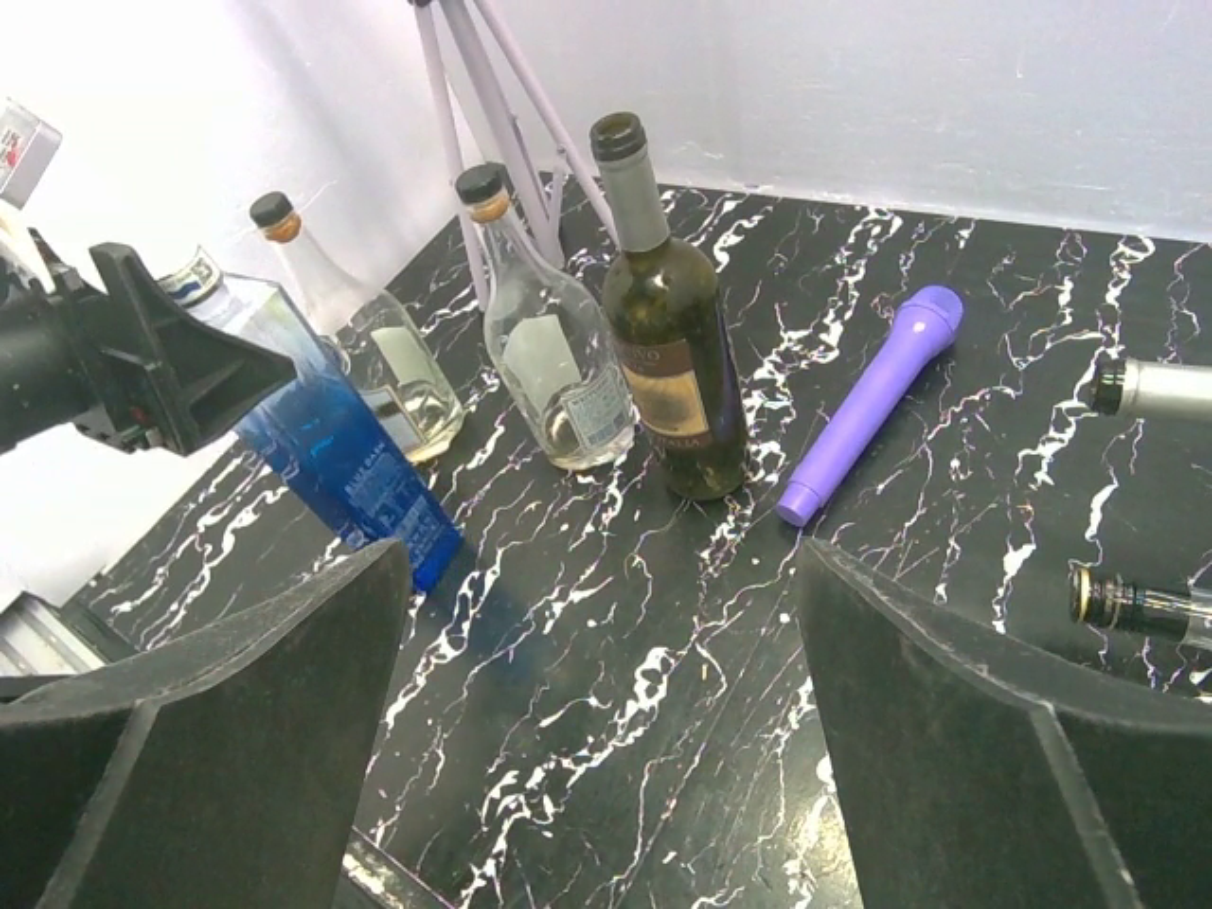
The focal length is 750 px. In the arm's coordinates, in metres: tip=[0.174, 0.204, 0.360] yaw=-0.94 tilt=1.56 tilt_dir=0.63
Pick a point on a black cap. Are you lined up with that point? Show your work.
Black cap: pixel (616, 137)
Spot straight below the gripper: (779, 890)
Error right in the picture ≈ -0.008 m
Error up in the picture ≈ 0.282 m
Picture right, in the arm's axes = (cos(yaw), sin(yaw)) = (cos(-0.94), sin(-0.94)) = (0.590, -0.808)
Picture up, in the arm's axes = (-sin(yaw), cos(yaw)) = (0.808, 0.590)
Move = error right * picture right + error up * picture up = -0.008 * (0.590, -0.808) + 0.282 * (0.808, 0.590) = (0.223, 0.173) m
Goal = tip + move = (0.174, 0.204) + (0.223, 0.173) = (0.397, 0.377) m
Distance to move = sqrt(0.223^2 + 0.173^2) = 0.282 m
Lined up (within 0.02 m)? 0.282 >= 0.02, so no
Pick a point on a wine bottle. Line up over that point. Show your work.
Wine bottle: pixel (663, 285)
Spot straight below the gripper: (779, 890)
Error right in the picture ≈ -0.004 m
Error up in the picture ≈ 0.272 m
Picture right, in the arm's axes = (cos(yaw), sin(yaw)) = (cos(-0.94), sin(-0.94)) = (0.590, -0.808)
Picture up, in the arm's axes = (-sin(yaw), cos(yaw)) = (0.808, 0.590)
Move = error right * picture right + error up * picture up = -0.004 * (0.590, -0.808) + 0.272 * (0.808, 0.590) = (0.217, 0.164) m
Goal = tip + move = (0.174, 0.204) + (0.217, 0.164) = (0.391, 0.368) m
Distance to move = sqrt(0.217^2 + 0.164^2) = 0.272 m
Lined up already (within 0.02 m)? 0.272 >= 0.02, so no
